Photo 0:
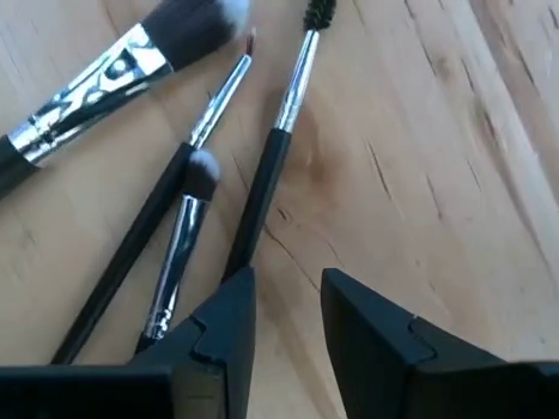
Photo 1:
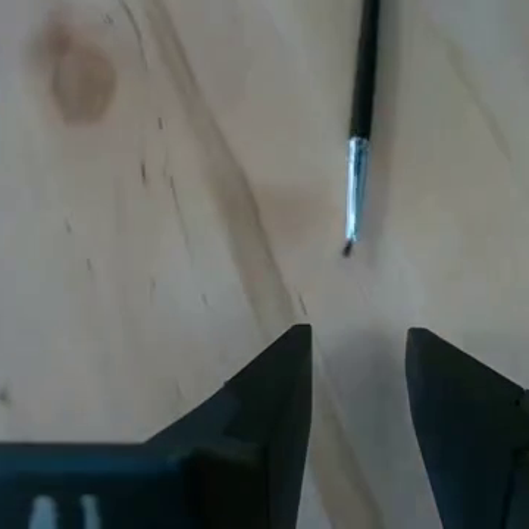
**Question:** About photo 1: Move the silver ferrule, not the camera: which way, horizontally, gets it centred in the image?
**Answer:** Left.

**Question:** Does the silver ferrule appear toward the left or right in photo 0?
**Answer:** Left.

